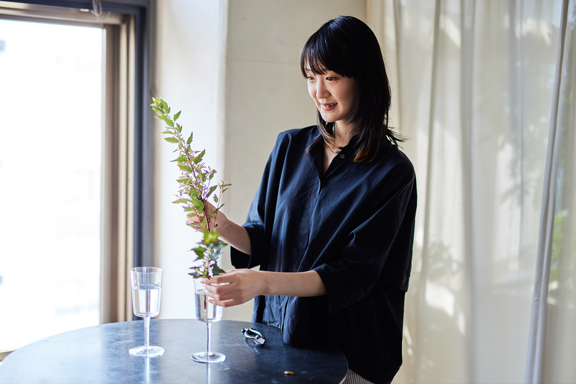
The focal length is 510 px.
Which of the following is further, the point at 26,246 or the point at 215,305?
the point at 26,246

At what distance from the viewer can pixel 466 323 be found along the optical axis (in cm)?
172

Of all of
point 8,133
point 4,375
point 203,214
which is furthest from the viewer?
point 8,133

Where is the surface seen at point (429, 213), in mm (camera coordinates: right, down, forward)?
(520, 80, 1865)

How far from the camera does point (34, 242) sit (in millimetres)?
2332

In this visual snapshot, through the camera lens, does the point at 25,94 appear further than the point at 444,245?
Yes

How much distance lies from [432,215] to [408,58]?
0.60m

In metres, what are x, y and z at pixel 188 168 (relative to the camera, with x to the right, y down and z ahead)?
(-0.22, -0.05, 1.10)

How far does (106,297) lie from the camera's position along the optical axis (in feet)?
8.05

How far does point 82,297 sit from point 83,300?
0.06ft

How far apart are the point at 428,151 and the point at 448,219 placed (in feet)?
0.83

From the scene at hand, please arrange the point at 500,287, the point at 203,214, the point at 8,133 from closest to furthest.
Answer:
the point at 203,214 < the point at 500,287 < the point at 8,133

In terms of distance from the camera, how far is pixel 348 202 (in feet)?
4.25

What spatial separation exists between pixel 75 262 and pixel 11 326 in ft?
1.27

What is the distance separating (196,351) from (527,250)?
3.30ft

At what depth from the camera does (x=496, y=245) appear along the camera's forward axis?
5.26 feet

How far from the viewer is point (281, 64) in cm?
193

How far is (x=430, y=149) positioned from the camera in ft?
6.02

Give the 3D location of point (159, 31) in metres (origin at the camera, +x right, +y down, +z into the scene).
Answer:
(-0.57, -0.71, 2.26)

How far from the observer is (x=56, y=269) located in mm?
2396

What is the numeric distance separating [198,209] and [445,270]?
1055 millimetres

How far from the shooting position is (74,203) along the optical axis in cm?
239

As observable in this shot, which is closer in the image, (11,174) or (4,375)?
(4,375)
